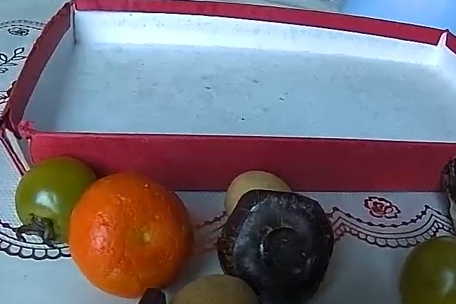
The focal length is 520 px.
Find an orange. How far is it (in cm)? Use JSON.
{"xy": [130, 236], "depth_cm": 17.0}
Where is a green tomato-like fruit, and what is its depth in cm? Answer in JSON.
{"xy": [441, 277], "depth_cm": 17.6}
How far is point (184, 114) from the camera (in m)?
0.300
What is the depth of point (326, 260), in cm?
18.3
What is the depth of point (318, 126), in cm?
30.6
